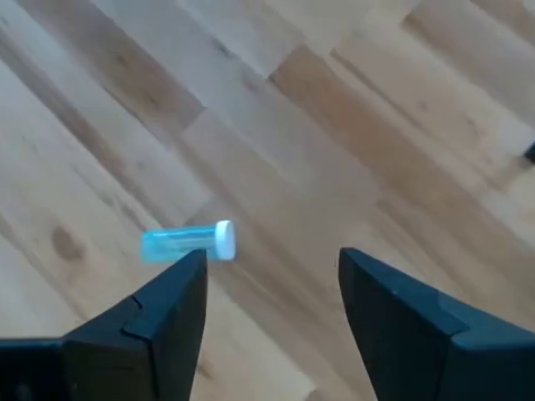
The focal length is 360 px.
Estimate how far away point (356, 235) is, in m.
0.25
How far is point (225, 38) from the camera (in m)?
0.27
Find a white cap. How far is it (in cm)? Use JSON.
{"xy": [223, 227], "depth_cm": 24.4}
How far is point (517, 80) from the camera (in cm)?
24.1
